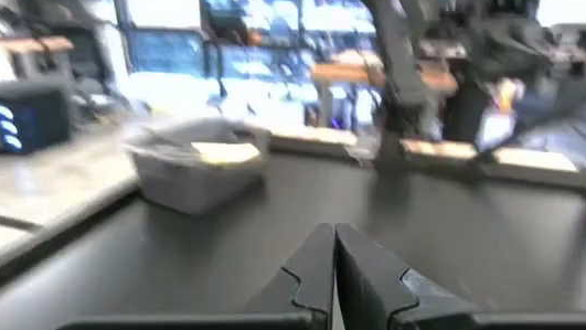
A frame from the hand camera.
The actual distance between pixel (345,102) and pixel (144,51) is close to 3.05 m.
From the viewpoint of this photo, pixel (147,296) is 0.35 m away.
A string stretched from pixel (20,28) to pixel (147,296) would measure 3.94 m.
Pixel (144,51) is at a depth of 4.55 m.
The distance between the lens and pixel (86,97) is 3.72 m.
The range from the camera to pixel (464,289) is 0.36 m.
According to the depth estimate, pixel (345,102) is 2.75 m from the camera.
